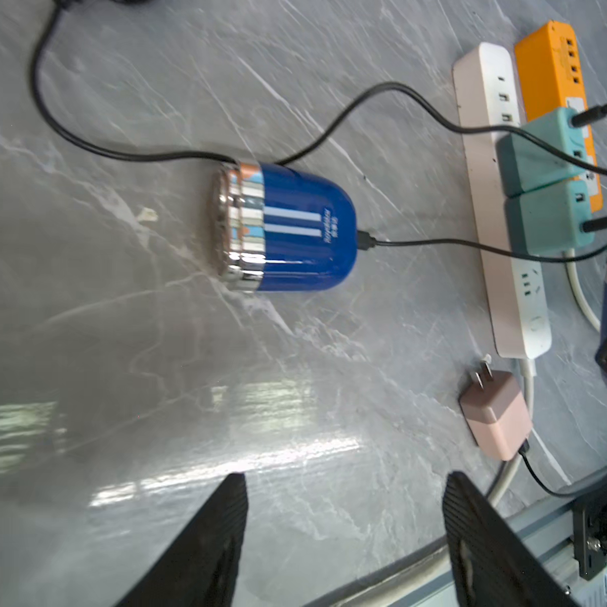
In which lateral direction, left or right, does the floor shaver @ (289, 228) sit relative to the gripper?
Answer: Left.
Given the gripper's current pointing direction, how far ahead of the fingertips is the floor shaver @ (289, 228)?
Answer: 3.3 inches.
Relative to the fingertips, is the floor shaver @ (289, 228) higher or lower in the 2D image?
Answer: Higher.
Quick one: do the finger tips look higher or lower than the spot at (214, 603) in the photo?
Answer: Higher.
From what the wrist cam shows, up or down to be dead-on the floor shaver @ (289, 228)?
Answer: Up.
